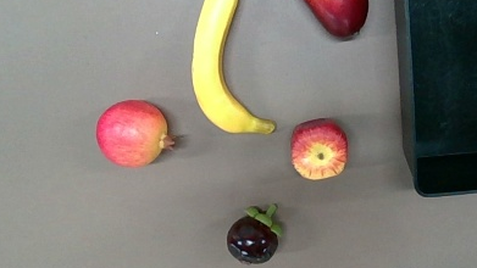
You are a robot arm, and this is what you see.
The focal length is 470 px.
- How wide is the small red apple @ column 319, row 141, for grasping purposes? I need it in cm. A rough figure will do.
- About 6 cm
